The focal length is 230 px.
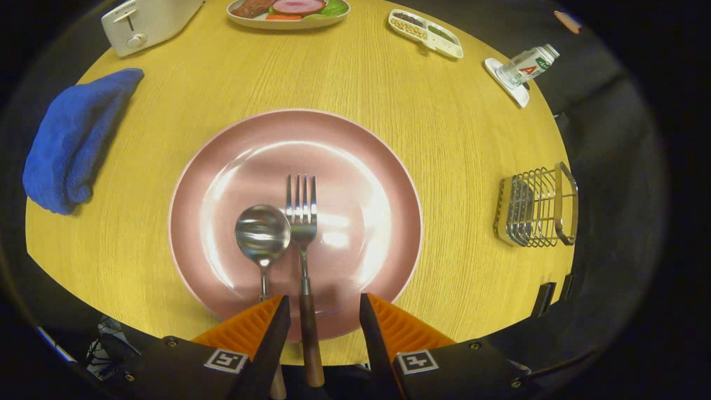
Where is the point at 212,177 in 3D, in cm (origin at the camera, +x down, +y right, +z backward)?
(-2.2, -11.5, -16.0)

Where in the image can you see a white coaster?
(519, 95)

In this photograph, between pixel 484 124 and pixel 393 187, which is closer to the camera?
pixel 393 187

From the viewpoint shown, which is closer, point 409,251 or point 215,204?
point 215,204

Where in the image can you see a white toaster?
(152, 12)

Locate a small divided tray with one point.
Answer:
(426, 33)

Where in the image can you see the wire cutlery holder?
(536, 207)

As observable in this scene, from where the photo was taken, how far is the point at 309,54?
0.236 metres

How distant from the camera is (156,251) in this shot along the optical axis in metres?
0.140

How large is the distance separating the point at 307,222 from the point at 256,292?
0.263ft

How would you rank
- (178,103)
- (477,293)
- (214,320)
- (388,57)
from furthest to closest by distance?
(388,57) > (477,293) > (178,103) > (214,320)

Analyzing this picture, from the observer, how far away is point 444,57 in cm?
33.3

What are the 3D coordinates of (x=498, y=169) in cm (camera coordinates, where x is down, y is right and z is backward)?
(-5.4, 21.8, -29.9)

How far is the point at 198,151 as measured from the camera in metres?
0.143

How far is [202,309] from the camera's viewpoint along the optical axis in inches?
5.70

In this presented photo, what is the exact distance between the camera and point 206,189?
15.8 centimetres

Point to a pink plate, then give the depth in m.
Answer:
[367, 157], 0.206 m

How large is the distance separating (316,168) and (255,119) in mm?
72

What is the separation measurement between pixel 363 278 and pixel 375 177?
10.3 cm

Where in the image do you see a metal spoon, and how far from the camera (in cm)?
[263, 234], 15.9 cm

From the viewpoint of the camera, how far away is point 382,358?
0.241ft

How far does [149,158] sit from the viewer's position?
0.152 m

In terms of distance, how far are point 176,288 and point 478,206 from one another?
0.346 metres
